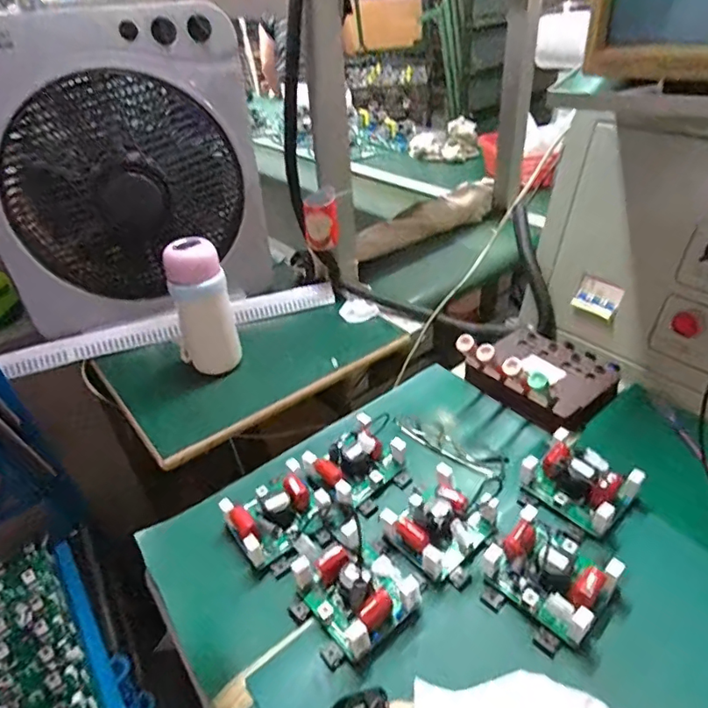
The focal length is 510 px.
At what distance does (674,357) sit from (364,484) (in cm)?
36.9

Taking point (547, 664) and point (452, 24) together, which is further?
point (452, 24)

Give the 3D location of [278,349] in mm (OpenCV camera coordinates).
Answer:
(-112, -7, 762)

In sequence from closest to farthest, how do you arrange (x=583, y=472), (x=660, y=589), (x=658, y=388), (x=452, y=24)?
1. (x=660, y=589)
2. (x=583, y=472)
3. (x=658, y=388)
4. (x=452, y=24)

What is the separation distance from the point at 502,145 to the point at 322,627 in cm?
99.4

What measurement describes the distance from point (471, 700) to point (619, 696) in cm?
11.8

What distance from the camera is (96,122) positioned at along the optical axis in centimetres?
70.0

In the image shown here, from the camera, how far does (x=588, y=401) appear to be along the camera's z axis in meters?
0.560

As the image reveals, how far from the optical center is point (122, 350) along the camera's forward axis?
0.789m

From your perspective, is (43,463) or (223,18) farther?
(43,463)

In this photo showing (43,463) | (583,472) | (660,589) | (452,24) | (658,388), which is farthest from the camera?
(452,24)

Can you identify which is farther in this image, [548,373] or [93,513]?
[93,513]

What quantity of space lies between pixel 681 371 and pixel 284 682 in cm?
50.3

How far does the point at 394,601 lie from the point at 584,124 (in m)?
0.551

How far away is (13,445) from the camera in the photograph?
2.554 ft

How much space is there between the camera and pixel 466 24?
1.564m

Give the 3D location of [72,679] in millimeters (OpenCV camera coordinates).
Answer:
(-362, 418, 662)

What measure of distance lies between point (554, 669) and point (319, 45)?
2.442ft

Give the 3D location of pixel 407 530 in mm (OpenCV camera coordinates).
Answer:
(48, 159, 463)

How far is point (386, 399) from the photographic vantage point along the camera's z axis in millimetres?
617

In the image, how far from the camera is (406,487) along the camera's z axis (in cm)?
51.6

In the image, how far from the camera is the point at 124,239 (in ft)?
2.572

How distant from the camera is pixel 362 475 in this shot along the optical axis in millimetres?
515
